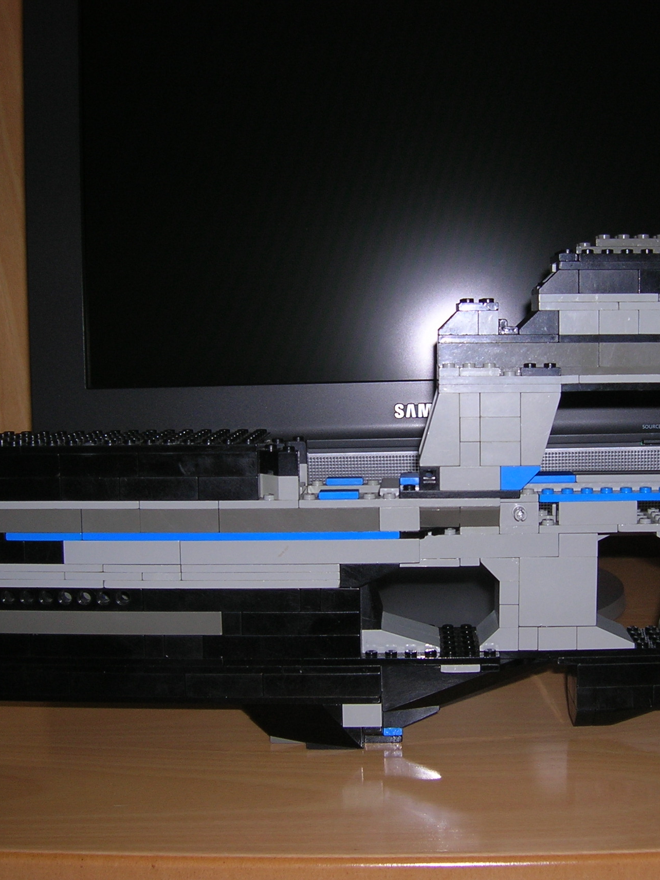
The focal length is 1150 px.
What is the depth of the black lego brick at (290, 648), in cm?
46.9
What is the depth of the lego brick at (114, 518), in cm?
46.4
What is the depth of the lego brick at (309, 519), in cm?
46.2
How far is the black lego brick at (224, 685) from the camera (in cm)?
46.9
